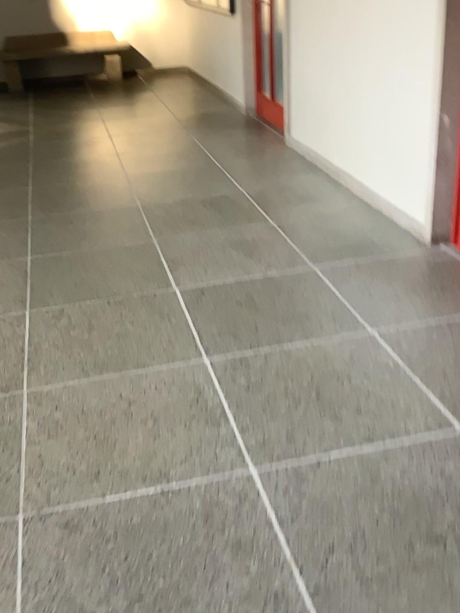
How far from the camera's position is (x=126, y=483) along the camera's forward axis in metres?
2.24

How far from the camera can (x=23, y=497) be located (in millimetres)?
2206

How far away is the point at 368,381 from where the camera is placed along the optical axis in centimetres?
269

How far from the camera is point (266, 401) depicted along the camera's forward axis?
8.53ft

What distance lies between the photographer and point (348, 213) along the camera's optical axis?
14.0 feet

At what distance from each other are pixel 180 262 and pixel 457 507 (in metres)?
2.03

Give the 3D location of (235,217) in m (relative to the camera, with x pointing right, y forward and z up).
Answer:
(0.03, 4.30, 0.53)

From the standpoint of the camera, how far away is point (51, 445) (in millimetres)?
2417

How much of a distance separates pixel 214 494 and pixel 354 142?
2.93m

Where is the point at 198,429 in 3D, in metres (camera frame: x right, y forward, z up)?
(-0.11, 2.48, -0.41)

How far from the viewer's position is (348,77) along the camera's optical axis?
176 inches

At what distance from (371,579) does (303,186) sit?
3250 millimetres

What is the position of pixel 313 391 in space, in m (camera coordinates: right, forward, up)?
(0.30, 2.65, -0.30)

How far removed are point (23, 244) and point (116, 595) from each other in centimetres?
261

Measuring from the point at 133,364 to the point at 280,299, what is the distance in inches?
31.3

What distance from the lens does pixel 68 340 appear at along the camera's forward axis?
305cm

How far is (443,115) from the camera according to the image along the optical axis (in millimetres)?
3383

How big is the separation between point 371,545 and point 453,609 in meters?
0.26
